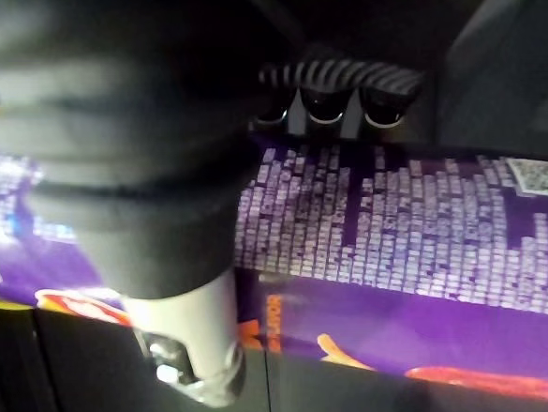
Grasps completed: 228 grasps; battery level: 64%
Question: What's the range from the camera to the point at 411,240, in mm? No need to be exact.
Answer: 76 mm.

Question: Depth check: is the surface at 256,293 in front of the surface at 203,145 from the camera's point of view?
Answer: No.

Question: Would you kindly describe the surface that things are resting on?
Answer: The surface looks dark grey, with thin dark lines running across it.

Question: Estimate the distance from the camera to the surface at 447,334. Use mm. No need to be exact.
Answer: 75 mm.

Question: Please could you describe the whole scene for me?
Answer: A purple package covered with rows of small pale text stretches across the view, with some orange and red artwork near its lower edge. A blurry dark grey shape with a white, shiny tip overlaps it on the left. Behind it, the background is dark, with a striped grey shape near the top.

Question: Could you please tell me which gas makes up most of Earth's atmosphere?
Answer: Nitrogen makes up most of Earth's atmosphere.

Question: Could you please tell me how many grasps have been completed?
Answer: 228 grasps have been completed.

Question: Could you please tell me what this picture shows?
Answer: It is a blurry close-up of a purple printed package on a dark surface, with a dark grey and white object in front of it.

